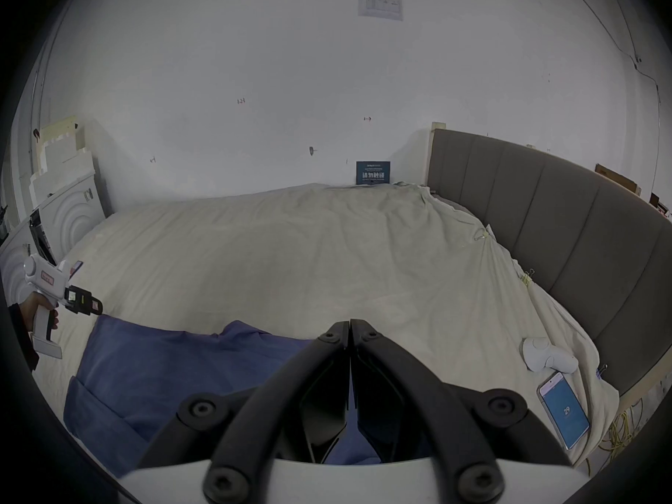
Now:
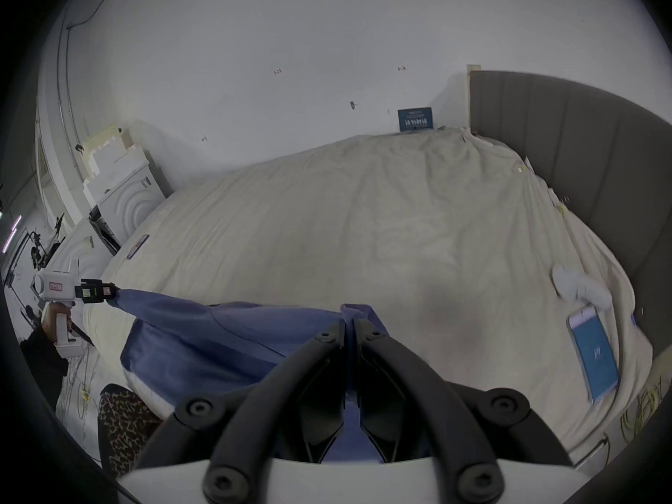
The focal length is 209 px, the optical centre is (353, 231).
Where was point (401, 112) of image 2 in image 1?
[359, 164]
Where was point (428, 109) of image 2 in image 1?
[387, 163]
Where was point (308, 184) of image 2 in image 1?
[258, 239]
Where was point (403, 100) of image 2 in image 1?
[363, 153]
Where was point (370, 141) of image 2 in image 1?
[325, 192]
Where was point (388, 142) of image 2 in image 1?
[345, 196]
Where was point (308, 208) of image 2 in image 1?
[259, 273]
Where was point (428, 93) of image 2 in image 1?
[389, 147]
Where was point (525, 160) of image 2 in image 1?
[487, 227]
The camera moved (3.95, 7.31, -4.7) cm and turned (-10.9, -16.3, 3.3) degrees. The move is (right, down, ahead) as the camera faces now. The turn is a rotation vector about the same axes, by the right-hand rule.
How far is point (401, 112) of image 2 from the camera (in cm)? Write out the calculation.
Match in image 1: (359, 164)
Lens distortion: too large to triangulate
Depth by eye: about 95.1 cm
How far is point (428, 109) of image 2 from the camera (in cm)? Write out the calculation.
Match in image 1: (387, 163)
Lens distortion: too large to triangulate
Depth by eye: about 92.1 cm
